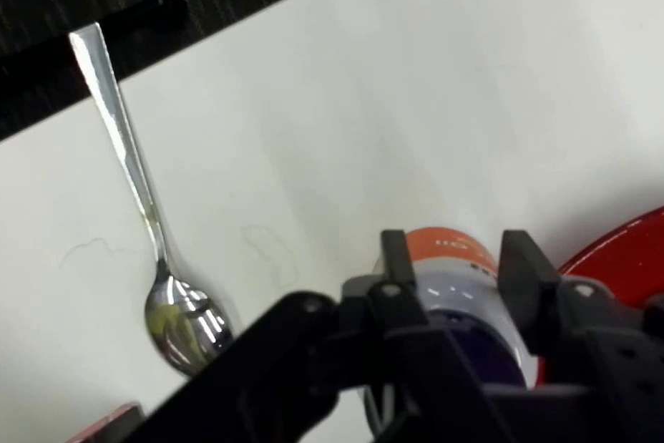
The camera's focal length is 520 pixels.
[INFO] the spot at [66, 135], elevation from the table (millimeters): 0
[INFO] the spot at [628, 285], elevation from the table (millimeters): 15
